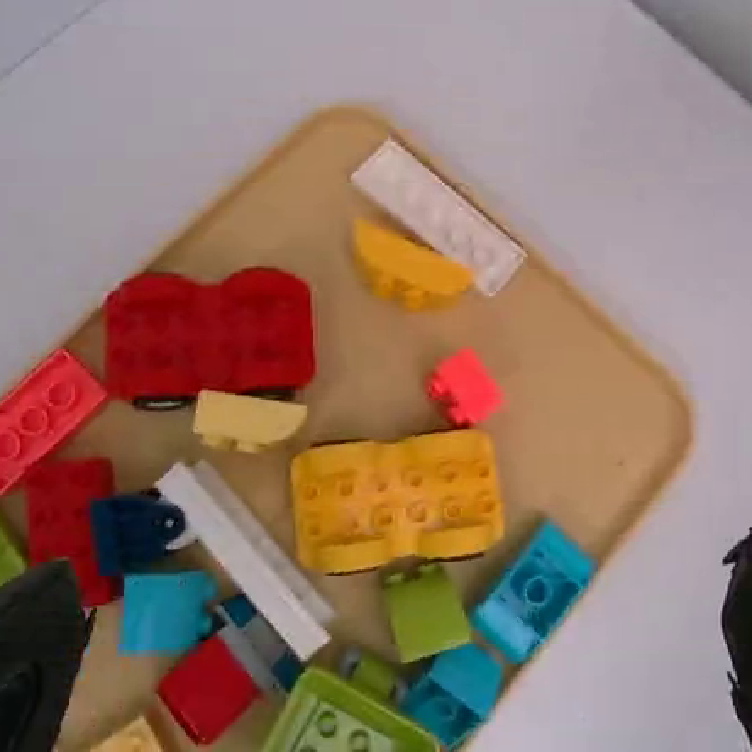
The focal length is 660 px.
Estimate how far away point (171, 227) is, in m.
0.347
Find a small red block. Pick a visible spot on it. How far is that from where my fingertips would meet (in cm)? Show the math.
Where the fingertips would meet: pixel (405, 591), depth ≈ 9.5 cm
Small red block: pixel (468, 387), depth ≈ 31.3 cm
Forward = object depth − fingertip depth = 31.3 − 9.5 = 21.8 cm
Right of the fingertips ≈ 3.1 cm
Down from the fingertips ≈ -1.8 cm
Total distance = √(forward² + right² + down²) = √(21.8² + 3.1² + (-1.8)²) = 22.1 cm
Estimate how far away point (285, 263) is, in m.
0.346
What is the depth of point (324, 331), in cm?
34.1
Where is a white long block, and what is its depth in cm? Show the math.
Location: (439, 215)
Opposite edges: (368, 157), (512, 278)
Apparent size = √((512 − 368)² + (278 − 157)²) = 188 px
True size ≈ 9.9 cm
Depth = focal length × true size ÷ apparent size = 660 × 9.9 ÷ 188 = 34.8 cm
